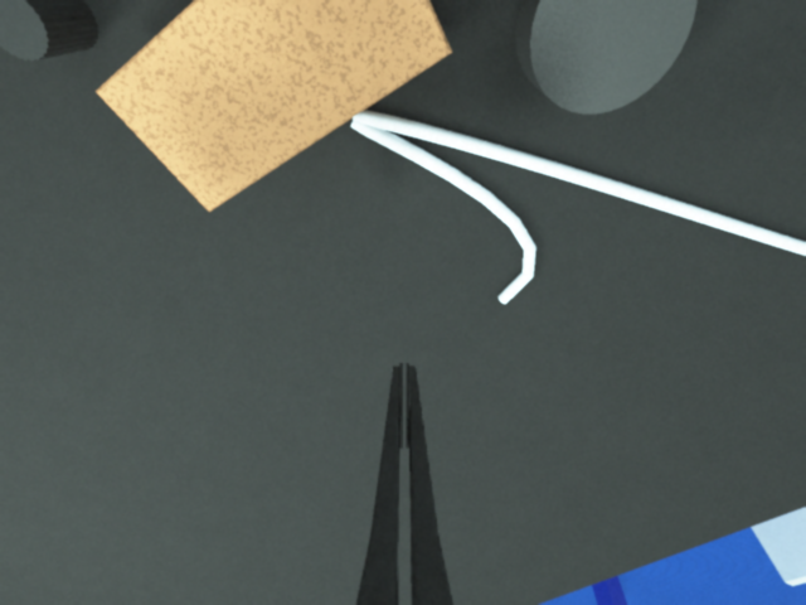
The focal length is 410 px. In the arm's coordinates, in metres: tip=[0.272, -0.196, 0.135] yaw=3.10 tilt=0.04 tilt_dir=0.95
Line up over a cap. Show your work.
Cap: pixel (600, 48)
Where the gripper would land: (409, 223)
Error right in the image ≈ 0.067 m
Error up in the image ≈ 0.082 m
Image right, in the arm's axes = (cos(yaw), sin(yaw)) = (cos(3.10), sin(3.10)) = (-0.999, 0.042)
Image up, in the arm's axes = (-sin(yaw), cos(yaw)) = (-0.042, -0.999)
Move = error right × image right + error up × image up = 0.067 × (-0.999, 0.042) + 0.082 × (-0.042, -0.999) = (-0.070, -0.079) m
Target = tip + move = (0.272, -0.196) + (-0.070, -0.079) = (0.202, -0.275) m
Length of the move = √((-0.070)² + (-0.079)²) = 0.106 m
Lined up before the move (within 0.02 m)? 0.106 ≥ 0.02, so no
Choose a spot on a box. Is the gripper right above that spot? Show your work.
Box: pixel (265, 81)
Where the gripper would land: (409, 223)
Error right in the image ≈ -0.045 m
Error up in the image ≈ 0.076 m
Image right, in the arm's axes = (cos(yaw), sin(yaw)) = (cos(3.10), sin(3.10)) = (-0.999, 0.042)
Image up, in the arm's axes = (-sin(yaw), cos(yaw)) = (-0.042, -0.999)
Move = error right × image right + error up × image up = -0.045 × (-0.999, 0.042) + 0.076 × (-0.042, -0.999) = (0.042, -0.078) m
Target = tip + move = (0.272, -0.196) + (0.042, -0.078) = (0.314, -0.274) m
Length of the move = √(0.042² + (-0.078)²) = 0.089 m
Lined up (within 0.02 m)? 0.089 ≥ 0.02, so no
